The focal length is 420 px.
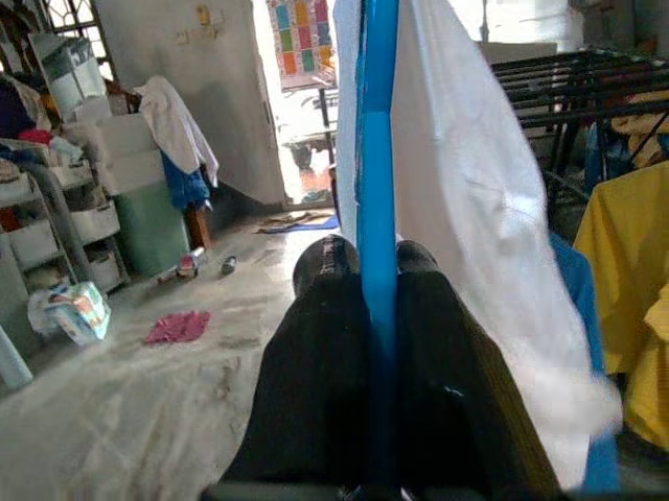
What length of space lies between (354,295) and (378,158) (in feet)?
0.106

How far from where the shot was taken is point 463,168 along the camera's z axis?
15.9 cm

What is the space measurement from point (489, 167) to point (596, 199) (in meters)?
0.713

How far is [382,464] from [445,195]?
0.363 feet

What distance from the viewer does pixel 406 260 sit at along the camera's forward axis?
85mm

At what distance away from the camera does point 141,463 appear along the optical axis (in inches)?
45.33

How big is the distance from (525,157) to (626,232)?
2.347 ft

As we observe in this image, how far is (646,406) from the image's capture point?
72.3 cm

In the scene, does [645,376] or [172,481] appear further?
[172,481]

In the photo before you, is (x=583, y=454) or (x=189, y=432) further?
(x=189, y=432)

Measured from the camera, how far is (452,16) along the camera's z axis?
0.148 meters

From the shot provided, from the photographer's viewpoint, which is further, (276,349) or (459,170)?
(459,170)

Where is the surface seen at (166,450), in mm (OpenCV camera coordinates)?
(-470, 570, 1183)

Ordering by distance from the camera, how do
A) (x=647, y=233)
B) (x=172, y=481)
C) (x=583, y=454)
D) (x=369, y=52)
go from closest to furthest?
(x=369, y=52) < (x=583, y=454) < (x=647, y=233) < (x=172, y=481)

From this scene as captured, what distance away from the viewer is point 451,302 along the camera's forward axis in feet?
0.224

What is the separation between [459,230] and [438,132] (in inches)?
1.44

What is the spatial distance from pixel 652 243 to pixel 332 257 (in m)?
0.824

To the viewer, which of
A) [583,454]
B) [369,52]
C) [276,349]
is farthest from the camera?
[583,454]

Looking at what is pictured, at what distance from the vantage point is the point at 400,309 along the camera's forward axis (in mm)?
70

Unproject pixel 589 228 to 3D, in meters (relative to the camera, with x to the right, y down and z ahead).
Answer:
(0.462, -0.034, 0.769)

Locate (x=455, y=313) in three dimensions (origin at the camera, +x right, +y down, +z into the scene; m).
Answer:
(0.019, 0.010, 0.066)

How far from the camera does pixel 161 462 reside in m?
1.146

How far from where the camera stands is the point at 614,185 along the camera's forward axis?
74.0 centimetres
